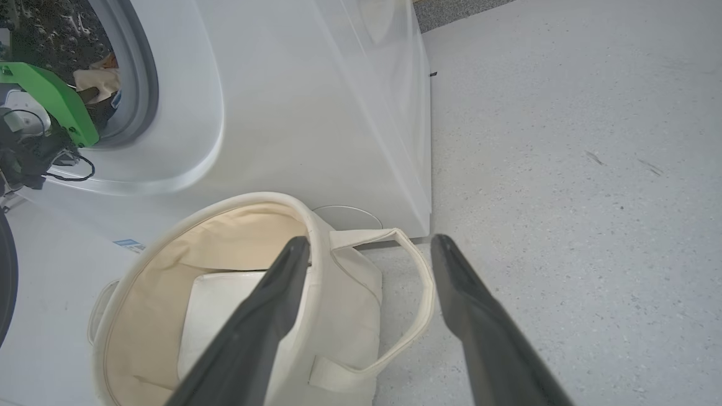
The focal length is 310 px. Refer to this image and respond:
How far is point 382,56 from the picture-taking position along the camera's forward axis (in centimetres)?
33.0

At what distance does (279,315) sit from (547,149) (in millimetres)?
526

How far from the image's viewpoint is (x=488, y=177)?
494 millimetres

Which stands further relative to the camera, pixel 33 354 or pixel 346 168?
pixel 33 354

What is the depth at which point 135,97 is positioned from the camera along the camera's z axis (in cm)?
30.0

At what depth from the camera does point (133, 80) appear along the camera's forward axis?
0.283 metres

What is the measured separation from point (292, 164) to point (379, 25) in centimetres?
17.9

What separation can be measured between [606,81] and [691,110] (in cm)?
13.2

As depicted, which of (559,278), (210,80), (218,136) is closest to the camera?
(210,80)

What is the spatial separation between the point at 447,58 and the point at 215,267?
2.150 feet

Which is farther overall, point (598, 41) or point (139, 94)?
point (598, 41)

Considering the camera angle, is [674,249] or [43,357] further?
[43,357]

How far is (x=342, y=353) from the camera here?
28.6cm

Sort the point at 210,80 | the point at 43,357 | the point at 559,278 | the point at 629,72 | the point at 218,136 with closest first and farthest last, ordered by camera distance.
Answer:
1. the point at 210,80
2. the point at 218,136
3. the point at 559,278
4. the point at 629,72
5. the point at 43,357

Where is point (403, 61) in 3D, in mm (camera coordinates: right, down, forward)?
(59, -199, 427)

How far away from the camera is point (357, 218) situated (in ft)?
1.355

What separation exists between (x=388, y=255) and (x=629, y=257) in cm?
30.8

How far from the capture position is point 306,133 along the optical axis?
0.966 feet

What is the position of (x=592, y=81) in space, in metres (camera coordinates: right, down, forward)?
(0.412, -0.218, 0.523)

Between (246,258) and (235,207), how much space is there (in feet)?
0.307

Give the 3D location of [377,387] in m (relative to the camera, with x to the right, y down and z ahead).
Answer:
(0.020, 0.231, 0.384)

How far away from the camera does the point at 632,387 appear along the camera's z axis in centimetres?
28.8

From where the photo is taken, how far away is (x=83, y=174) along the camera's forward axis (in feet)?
1.384
